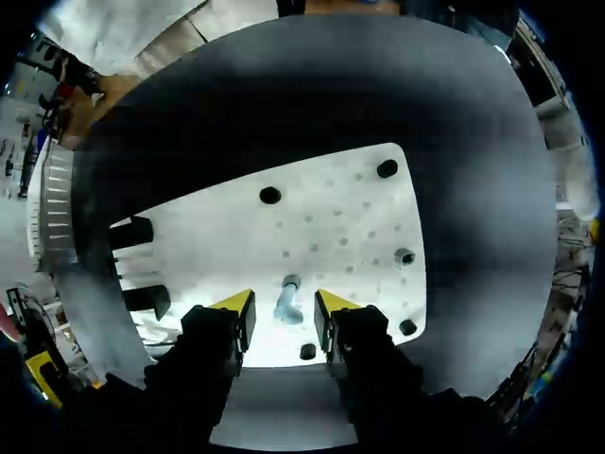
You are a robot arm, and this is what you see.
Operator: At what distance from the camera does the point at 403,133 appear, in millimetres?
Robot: 129 mm
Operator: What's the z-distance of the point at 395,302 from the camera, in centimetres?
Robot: 13 cm
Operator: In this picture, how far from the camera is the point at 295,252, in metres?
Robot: 0.13 m
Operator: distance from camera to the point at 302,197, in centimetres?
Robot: 13 cm
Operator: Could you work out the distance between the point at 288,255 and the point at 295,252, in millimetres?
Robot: 5 mm
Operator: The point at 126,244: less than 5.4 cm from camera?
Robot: no
